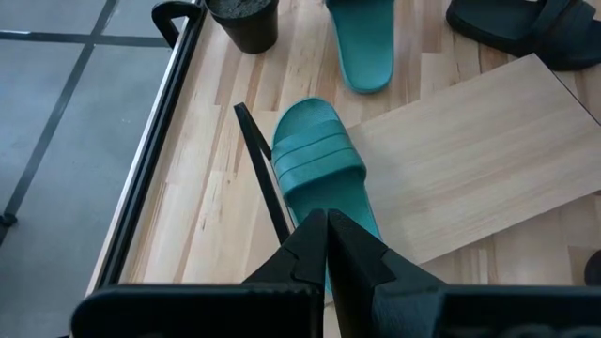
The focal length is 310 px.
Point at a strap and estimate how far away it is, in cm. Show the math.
Location: (315, 154)
Edge pixels: (274, 167), (354, 148)
Span in the image = sqrt((354 - 274)^2 + (167 - 148)^2) = 82 px
Actual span: about 9.4 cm
Depth = focal length * actual span / span in the image = 310 * 9.4 / 82 = 35.5 cm
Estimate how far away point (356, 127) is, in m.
0.424
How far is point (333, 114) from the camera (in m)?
0.394
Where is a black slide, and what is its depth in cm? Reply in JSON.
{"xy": [549, 28], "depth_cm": 43.0}
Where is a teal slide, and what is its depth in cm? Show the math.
Location: (362, 17)
Edge pixels: (338, 46), (392, 46)
Span in the image = 392 - 338 = 54 px
Actual span: about 8.7 cm
Depth = focal length * actual span / span in the image = 310 * 8.7 / 54 = 49.9 cm
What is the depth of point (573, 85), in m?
0.448
